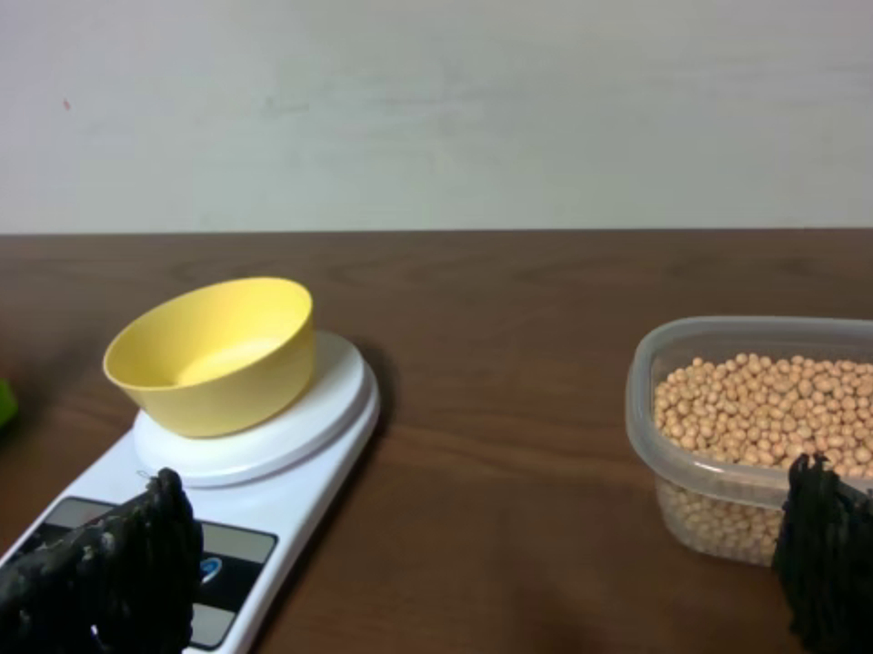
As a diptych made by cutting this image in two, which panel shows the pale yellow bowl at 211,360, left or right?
left
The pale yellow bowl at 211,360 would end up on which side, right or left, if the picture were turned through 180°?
right
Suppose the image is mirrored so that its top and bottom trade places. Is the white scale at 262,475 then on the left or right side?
left
